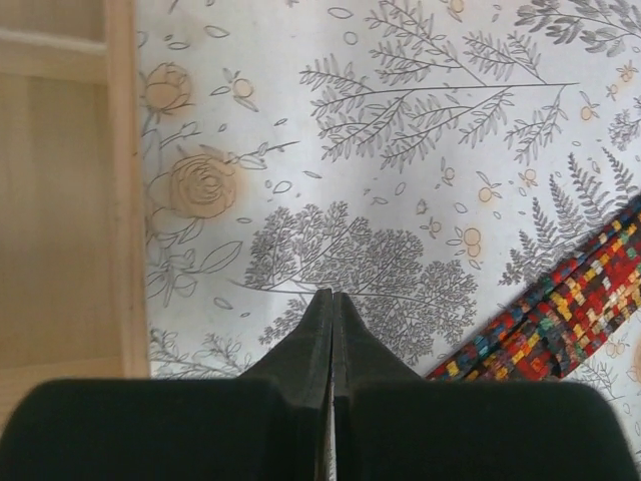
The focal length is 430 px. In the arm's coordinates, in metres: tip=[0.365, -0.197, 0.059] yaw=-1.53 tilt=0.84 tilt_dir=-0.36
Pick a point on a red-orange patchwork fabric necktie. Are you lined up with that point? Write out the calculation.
Red-orange patchwork fabric necktie: pixel (538, 340)
Where the gripper would land, going straight down: (290, 274)
Gap right in the image: about 0.146 m
Gap up in the image: about -0.048 m
Image right, in the arm's axes = (cos(yaw), sin(yaw)) = (cos(-1.53), sin(-1.53)) = (0.041, -0.999)
Image up, in the arm's axes = (-sin(yaw), cos(yaw)) = (0.999, 0.041)
Move = gap right * image right + gap up * image up = 0.146 * (0.041, -0.999) + (-0.048) * (0.999, 0.041) = (-0.042, -0.148) m
Goal = tip + move = (0.365, -0.197) + (-0.042, -0.148) = (0.323, -0.345) m
Length of the move = sqrt((-0.042)^2 + (-0.148)^2) = 0.154 m
Lined up (within 0.02 m)? 0.154 >= 0.02, so no
